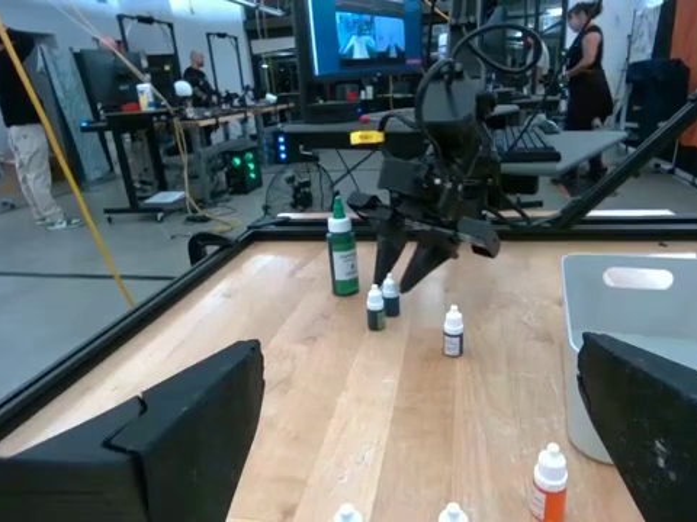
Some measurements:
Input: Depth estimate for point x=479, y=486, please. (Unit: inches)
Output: 11.6 inches from the camera.
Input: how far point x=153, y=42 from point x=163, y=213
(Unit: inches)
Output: My estimate is 70.0 inches.
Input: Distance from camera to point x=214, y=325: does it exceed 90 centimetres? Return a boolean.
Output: False
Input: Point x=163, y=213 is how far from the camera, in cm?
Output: Maybe 437.9 centimetres.
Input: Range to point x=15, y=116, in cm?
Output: 394.9 centimetres, roughly.
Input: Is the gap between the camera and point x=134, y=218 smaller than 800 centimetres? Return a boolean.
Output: True
